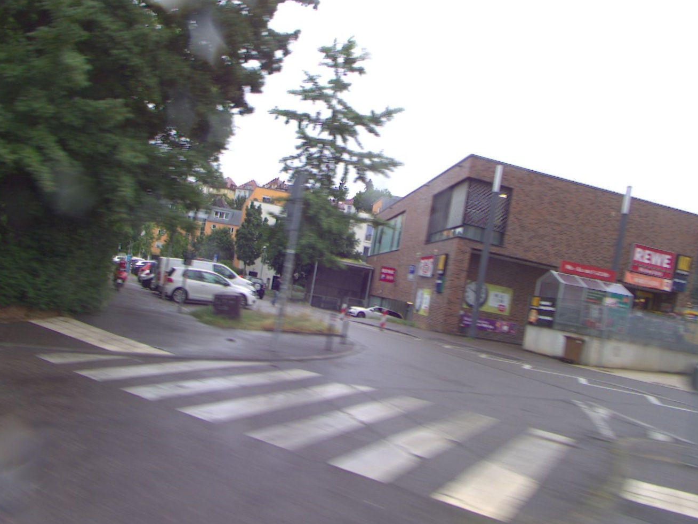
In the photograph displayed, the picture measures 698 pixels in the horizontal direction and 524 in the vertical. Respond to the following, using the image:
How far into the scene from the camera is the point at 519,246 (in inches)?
1136

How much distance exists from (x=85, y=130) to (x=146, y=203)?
1697 millimetres

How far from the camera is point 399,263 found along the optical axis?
40079mm

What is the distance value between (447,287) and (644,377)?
34.6 feet

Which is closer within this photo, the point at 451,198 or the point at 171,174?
the point at 171,174

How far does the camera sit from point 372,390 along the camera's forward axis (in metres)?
8.56

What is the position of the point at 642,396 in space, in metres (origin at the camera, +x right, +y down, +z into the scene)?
(7.13, 3.16, 13.06)

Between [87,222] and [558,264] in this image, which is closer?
[87,222]

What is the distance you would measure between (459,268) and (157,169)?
19.5 m

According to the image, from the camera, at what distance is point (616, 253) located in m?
26.6

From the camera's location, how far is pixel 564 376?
48.5ft

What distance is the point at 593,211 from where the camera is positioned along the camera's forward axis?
30.2 m

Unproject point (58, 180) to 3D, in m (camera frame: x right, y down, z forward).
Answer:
(-4.71, -1.28, 8.39)

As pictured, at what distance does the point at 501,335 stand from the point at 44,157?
87.7 ft

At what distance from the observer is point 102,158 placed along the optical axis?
34.6 ft

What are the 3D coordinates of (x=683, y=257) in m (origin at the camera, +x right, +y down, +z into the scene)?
(19.63, -0.18, 32.07)

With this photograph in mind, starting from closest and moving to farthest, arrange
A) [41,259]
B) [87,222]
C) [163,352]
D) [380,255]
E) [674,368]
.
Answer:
1. [163,352]
2. [41,259]
3. [87,222]
4. [674,368]
5. [380,255]

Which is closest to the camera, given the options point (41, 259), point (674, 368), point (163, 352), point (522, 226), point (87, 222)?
point (163, 352)

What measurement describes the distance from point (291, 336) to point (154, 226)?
5.51 m

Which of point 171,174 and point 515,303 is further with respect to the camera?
point 515,303

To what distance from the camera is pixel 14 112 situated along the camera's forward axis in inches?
318

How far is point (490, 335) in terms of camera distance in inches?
1189

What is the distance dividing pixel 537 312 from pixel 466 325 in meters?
4.71
